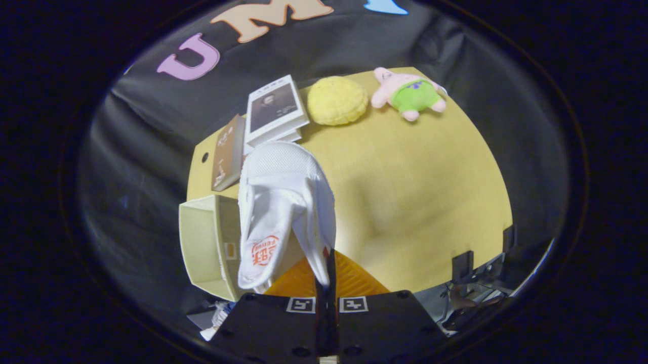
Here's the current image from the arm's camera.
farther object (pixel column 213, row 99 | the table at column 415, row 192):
pixel column 213, row 99
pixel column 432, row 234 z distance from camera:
284 millimeters
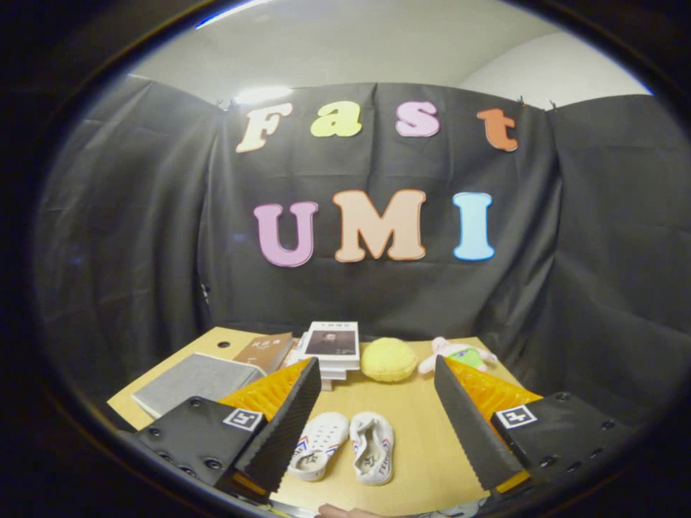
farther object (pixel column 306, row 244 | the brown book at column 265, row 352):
pixel column 306, row 244
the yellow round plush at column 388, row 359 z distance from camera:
578 millimeters
